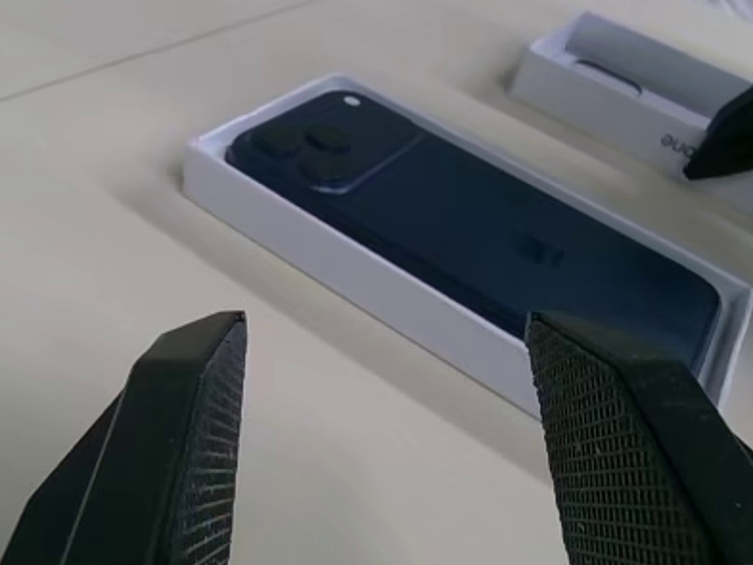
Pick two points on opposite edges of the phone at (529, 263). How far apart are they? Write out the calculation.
Real size: about 15.8 cm
Edge pixels: (265, 122), (704, 357)
Apparent size = sqrt((704 - 265)^2 + (357 - 122)^2) = 498 px
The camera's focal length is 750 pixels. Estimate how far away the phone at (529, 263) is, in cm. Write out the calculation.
Depth = focal length * real size / apparent size = 750 * 15.8 / 498 = 23.8 cm
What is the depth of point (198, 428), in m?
0.071
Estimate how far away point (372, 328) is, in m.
0.231
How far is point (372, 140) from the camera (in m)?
0.267
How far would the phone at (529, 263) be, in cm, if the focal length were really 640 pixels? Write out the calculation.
Depth = focal length * real size / apparent size = 640 * 15.8 / 498 = 20.3 cm
